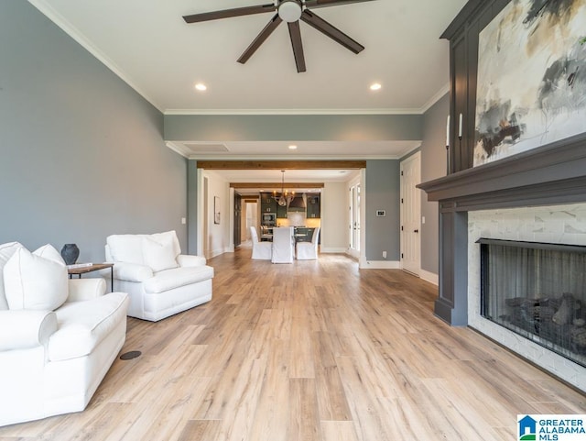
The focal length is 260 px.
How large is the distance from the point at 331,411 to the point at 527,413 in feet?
3.44

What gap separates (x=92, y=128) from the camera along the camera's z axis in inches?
121

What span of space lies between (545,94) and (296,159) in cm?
478

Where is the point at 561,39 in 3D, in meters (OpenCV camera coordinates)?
(1.66, -1.11, 1.62)

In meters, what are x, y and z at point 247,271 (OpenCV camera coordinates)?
(-0.97, 1.10, 5.62)

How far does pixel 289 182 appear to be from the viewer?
9438 millimetres

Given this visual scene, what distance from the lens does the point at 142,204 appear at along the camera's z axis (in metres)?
4.10

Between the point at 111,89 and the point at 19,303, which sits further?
the point at 111,89

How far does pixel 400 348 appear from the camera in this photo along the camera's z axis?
2135 millimetres

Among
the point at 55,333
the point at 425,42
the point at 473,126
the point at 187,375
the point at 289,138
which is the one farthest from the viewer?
the point at 289,138

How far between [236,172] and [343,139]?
4.17 m

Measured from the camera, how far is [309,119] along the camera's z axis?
4789 millimetres

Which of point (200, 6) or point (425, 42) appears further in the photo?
point (425, 42)

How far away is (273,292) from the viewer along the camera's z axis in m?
3.94

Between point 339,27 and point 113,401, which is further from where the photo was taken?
point 339,27

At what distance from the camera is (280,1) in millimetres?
2068

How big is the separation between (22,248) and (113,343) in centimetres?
84

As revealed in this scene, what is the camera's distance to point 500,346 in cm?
216

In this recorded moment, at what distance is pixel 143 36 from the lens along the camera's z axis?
2.86m

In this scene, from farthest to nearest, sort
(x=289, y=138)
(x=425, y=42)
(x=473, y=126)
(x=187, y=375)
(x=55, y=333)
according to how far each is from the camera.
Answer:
(x=289, y=138)
(x=425, y=42)
(x=473, y=126)
(x=187, y=375)
(x=55, y=333)

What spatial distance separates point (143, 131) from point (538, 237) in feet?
16.3

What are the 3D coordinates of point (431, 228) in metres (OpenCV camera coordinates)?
(2.33, 0.14, 4.39)

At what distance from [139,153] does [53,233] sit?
73.2 inches
